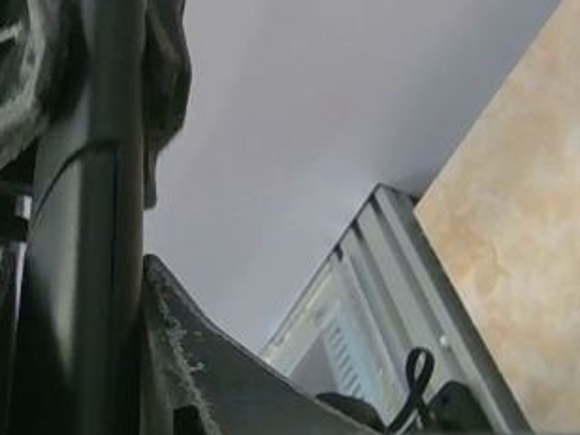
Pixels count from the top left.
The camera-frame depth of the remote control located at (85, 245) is 12cm.
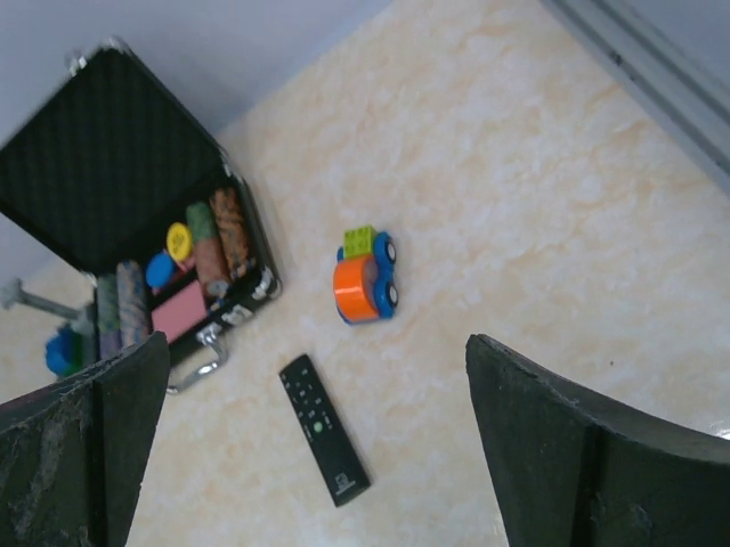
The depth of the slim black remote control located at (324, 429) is 48cm.
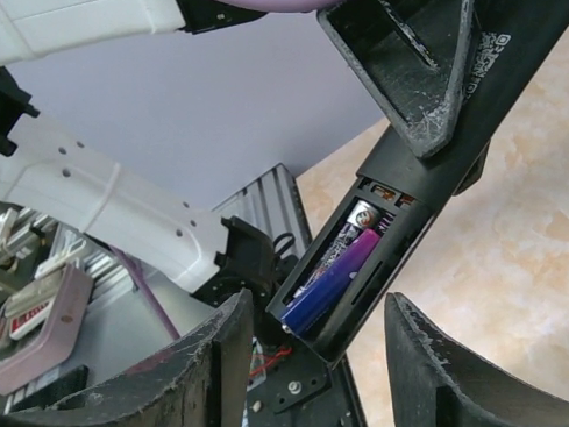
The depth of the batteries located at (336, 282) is 16cm.
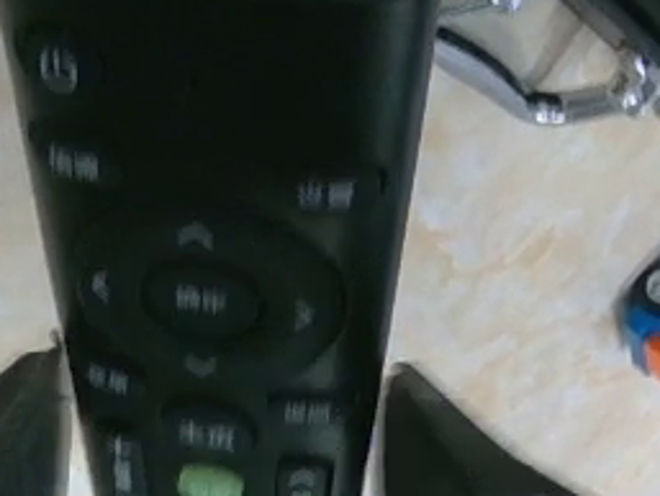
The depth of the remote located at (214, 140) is 11cm.
